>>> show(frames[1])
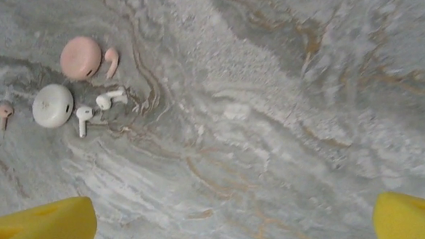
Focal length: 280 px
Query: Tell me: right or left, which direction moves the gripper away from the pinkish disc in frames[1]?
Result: right
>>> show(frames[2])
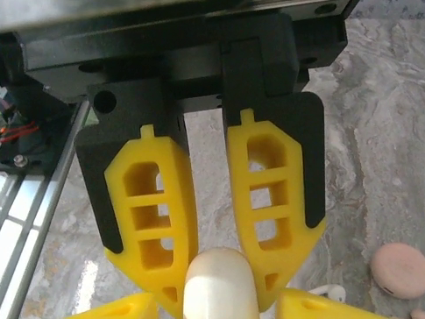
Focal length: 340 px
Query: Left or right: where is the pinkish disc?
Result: right
